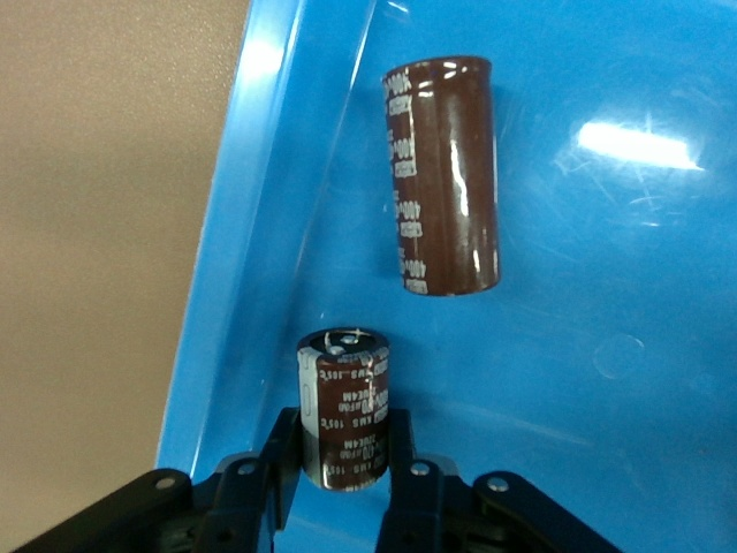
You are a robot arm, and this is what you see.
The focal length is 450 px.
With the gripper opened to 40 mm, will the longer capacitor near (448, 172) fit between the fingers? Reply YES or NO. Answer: YES
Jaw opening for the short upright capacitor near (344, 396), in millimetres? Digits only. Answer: 28
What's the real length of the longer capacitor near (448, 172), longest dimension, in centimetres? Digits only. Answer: 6.0
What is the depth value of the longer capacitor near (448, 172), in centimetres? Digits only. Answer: 11.4
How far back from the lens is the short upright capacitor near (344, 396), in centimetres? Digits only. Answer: 13.3
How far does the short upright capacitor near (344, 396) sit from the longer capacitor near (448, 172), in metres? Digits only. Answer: 0.071
